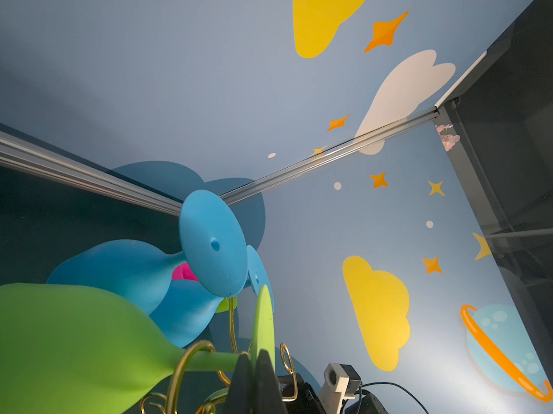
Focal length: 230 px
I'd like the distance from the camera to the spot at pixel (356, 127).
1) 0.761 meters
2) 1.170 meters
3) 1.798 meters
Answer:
1
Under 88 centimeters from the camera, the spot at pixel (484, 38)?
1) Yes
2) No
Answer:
1
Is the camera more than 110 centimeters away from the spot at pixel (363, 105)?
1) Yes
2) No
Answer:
2
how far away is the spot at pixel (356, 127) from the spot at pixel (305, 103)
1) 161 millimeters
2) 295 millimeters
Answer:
2
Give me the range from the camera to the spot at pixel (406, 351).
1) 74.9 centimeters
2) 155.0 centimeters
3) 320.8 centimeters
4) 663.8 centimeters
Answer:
1
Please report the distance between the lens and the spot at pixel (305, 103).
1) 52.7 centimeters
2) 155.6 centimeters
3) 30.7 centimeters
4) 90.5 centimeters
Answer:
1
